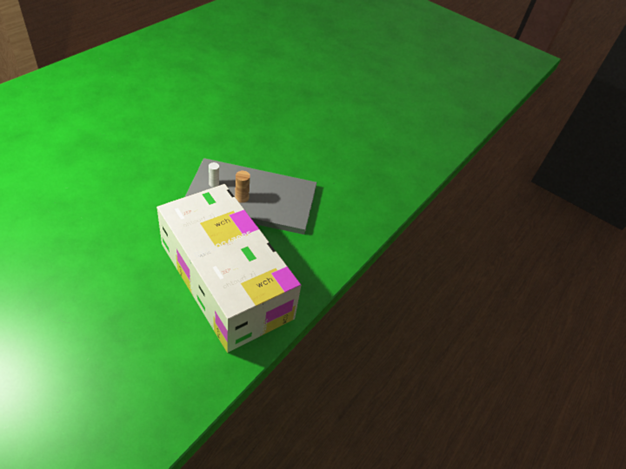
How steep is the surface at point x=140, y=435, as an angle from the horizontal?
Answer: approximately 0 deg
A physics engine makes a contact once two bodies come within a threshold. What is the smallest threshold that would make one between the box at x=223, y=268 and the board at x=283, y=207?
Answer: approximately 7 millimetres
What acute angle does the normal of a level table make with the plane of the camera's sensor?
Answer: approximately 48 deg
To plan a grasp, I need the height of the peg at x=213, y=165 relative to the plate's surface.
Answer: approximately 38 millimetres
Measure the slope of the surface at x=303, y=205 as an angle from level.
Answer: approximately 0 deg
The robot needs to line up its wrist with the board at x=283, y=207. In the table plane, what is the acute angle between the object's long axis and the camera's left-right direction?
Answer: approximately 10 deg
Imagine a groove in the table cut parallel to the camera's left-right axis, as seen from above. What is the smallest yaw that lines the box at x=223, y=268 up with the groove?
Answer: approximately 56 deg
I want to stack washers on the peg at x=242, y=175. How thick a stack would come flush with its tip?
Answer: approximately 47 millimetres
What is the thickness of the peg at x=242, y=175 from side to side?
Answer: approximately 21 millimetres
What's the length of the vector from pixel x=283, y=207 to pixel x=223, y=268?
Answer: approximately 204 millimetres
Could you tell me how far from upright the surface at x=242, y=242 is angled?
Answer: approximately 90 deg
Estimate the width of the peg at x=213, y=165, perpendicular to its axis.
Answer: approximately 16 millimetres
